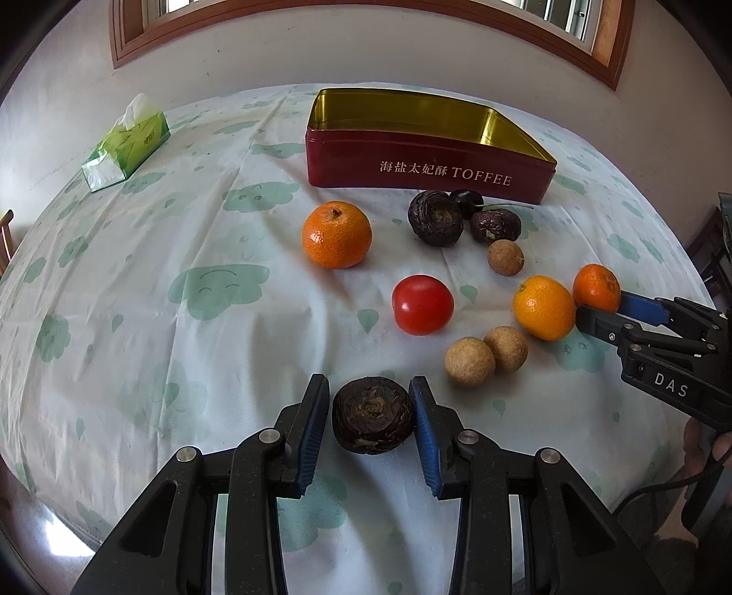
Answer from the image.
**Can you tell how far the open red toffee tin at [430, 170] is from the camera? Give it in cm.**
Approx. 20.5 cm

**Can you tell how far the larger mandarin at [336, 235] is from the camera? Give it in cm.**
Approx. 14.6 cm

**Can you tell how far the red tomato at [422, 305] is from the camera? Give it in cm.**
Approx. 13.0 cm

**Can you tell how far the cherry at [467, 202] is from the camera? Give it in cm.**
Approx. 19.0 cm

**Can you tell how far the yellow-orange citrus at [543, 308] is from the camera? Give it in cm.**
Approx. 13.1 cm

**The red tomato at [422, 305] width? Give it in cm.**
Approx. 3.1 cm

